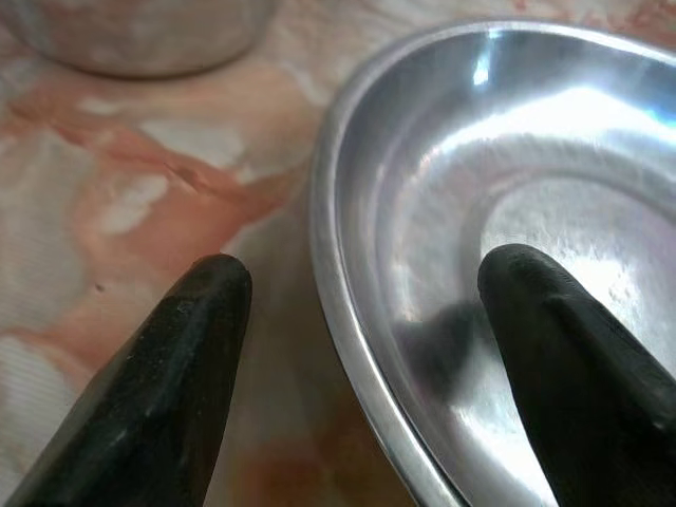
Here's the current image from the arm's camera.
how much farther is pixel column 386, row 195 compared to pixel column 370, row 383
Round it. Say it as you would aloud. six centimetres
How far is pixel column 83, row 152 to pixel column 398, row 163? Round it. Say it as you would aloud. ten centimetres
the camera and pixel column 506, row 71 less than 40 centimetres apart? yes
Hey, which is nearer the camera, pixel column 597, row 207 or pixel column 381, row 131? pixel column 381, row 131
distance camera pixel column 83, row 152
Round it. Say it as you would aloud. thirteen centimetres
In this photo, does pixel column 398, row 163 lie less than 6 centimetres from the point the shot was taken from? no
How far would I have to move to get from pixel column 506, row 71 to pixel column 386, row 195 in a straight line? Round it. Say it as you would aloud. seven centimetres
